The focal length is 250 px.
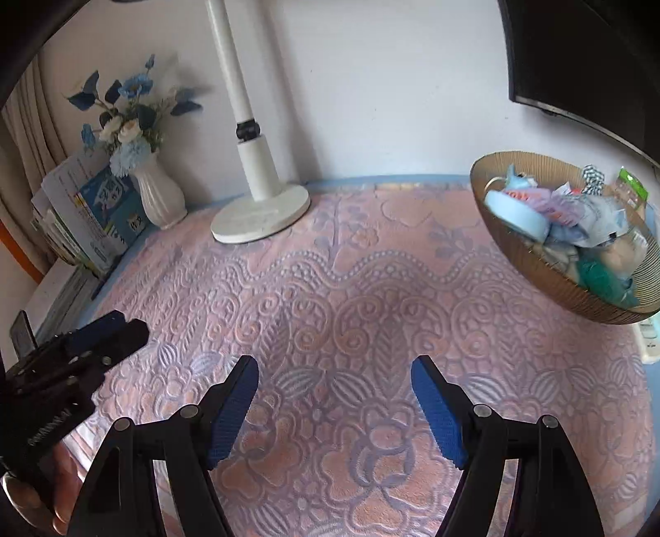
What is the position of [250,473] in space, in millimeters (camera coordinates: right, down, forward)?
(-59, 129, 141)

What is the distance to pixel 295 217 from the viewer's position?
0.32m

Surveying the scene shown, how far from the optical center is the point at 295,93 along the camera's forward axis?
307 mm

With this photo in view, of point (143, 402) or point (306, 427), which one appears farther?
point (143, 402)

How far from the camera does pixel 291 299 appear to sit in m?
0.24

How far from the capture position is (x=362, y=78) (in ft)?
0.91

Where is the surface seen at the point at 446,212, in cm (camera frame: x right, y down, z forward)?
(14.0, -9.9, 28.2)

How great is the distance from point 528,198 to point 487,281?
0.09 metres

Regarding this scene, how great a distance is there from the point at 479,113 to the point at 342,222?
294 millimetres

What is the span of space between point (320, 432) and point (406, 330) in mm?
102

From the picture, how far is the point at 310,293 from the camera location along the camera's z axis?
24.2 cm

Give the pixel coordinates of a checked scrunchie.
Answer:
[593,177]

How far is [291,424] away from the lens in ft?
0.54

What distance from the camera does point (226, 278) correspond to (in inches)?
11.13

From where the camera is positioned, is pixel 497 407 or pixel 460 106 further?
pixel 460 106

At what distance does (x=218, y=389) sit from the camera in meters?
0.08

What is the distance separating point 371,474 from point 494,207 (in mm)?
217

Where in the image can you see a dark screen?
[586,62]

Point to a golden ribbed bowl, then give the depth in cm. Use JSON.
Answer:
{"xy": [536, 273], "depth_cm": 14.2}

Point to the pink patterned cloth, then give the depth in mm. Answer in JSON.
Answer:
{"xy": [371, 298], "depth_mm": 224}

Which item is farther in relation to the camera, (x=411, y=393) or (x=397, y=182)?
(x=397, y=182)
